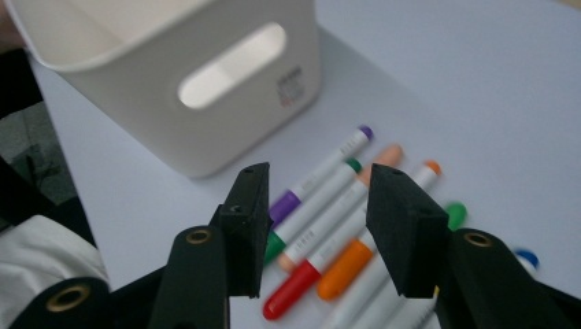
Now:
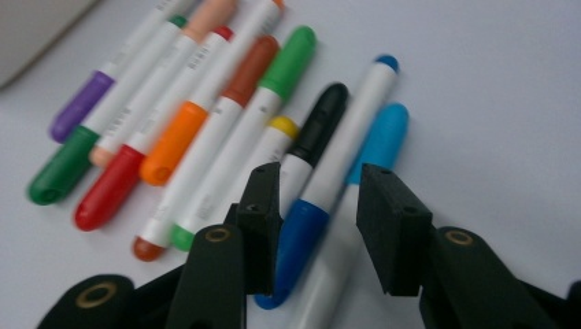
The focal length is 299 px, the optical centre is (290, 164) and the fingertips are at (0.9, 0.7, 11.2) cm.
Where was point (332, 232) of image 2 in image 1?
out of view
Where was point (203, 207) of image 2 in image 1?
out of view
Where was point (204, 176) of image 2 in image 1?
[365, 308]
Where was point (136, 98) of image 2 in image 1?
[317, 223]
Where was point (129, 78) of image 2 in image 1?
[312, 205]
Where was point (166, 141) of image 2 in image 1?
[338, 269]
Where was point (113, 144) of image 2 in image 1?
[297, 256]
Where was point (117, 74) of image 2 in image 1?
[303, 197]
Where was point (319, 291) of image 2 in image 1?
out of view
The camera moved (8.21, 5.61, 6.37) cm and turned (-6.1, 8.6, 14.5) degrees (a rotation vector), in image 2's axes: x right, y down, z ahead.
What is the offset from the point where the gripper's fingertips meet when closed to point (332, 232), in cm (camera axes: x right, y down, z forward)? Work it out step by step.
In image 1: out of view, so can't triangulate
Depth by eye ≈ 13.1 cm
Right of the camera = (x − centre x) × depth ÷ focal length = (332 − 290) × 13.1 ÷ 299 = 1.8 cm
Down from the camera = (y − centre y) × depth ÷ focal length = (232 − 164) × 13.1 ÷ 299 = 3.0 cm
Offset = (right, down, depth) − fingertips = (1.8, 3.0, 13.1) − (0.9, 0.7, 11.2) = (0.9, 2.3, 1.9) cm
If I closed now, would that point be between the fingertips? no
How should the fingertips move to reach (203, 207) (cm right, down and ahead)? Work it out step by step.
In image 1: out of view, so can't triangulate
Depth by eye ≈ 14.1 cm
Right of the camera = (x − centre x) × depth ÷ focal length = (203 − 290) × 14.1 ÷ 299 = -4.1 cm
Down from the camera = (y − centre y) × depth ÷ focal length = (207 − 164) × 14.1 ÷ 299 = 2.0 cm
Offset = (right, down, depth) − fingertips = (-4.1, 2.0, 14.1) − (0.9, 0.7, 11.2) = (-5.0, 1.3, 2.9) cm
If I closed now, would that point be between the fingertips? no
